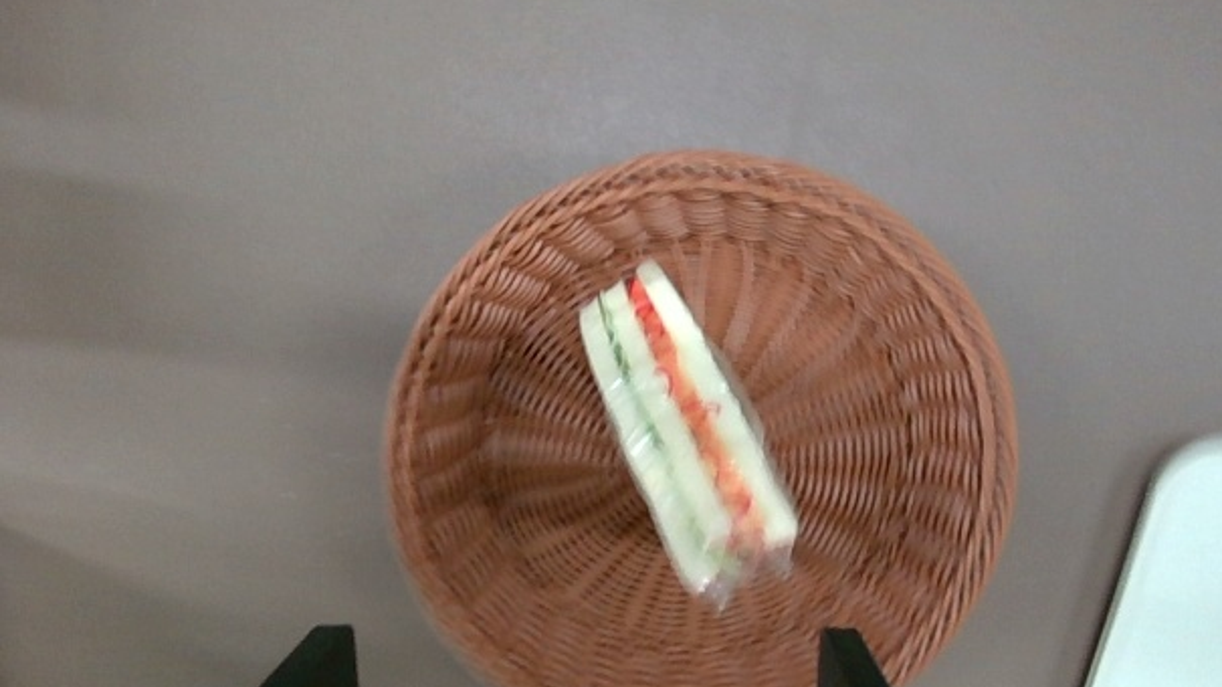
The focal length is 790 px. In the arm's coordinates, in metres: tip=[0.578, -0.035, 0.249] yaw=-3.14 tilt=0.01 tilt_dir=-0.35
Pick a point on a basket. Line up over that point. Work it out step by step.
Basket: at (849, 449)
Going straight down, the gripper lands at: (625, 451)
Error right in the image ≈ 0.111 m
Error up in the image ≈ -0.018 m
Image right, in the arm's axes = (cos(yaw), sin(yaw)) = (cos(-3.14), sin(-3.14)) = (-1.000, -0.002)
Image up, in the arm's axes = (-sin(yaw), cos(yaw)) = (0.002, -1.000)
Move = error right * image right + error up * image up = 0.111 * (-1.000, -0.002) + (-0.018) * (0.002, -1.000) = (-0.111, 0.018) m
Target = tip + move = (0.578, -0.035) + (-0.111, 0.018) = (0.467, -0.017) m
Distance to move = sqrt((-0.111)^2 + 0.018^2) = 0.112 m
Already lined up (within 0.02 m)? 0.112 >= 0.02, so no
